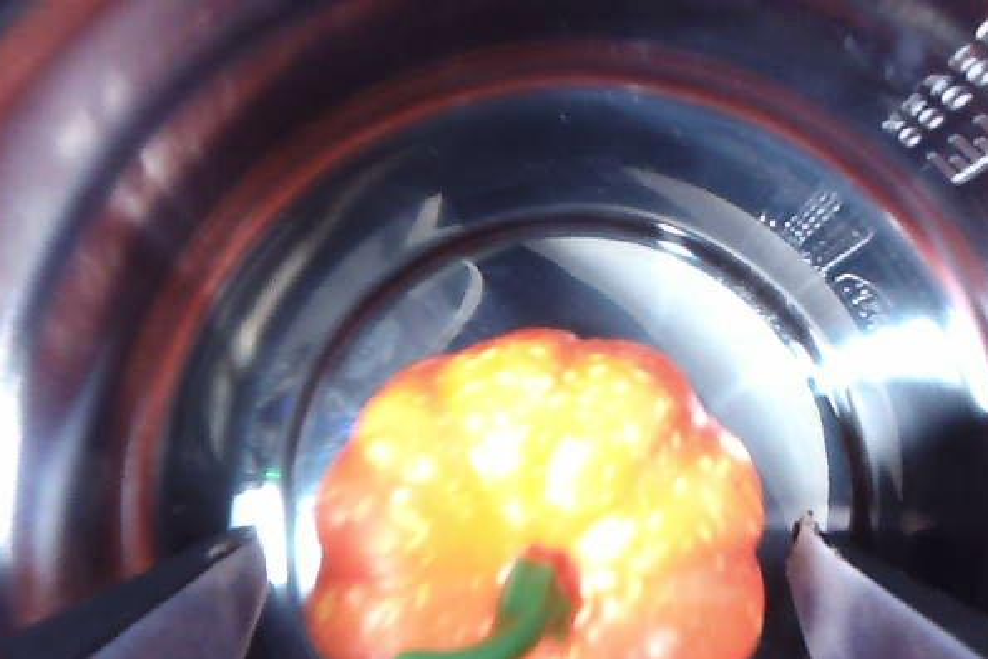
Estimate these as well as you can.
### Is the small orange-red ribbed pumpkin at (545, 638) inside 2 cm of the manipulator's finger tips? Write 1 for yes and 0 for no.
0

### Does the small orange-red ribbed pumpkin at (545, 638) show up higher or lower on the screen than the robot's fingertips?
lower

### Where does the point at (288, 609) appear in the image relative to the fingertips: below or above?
below

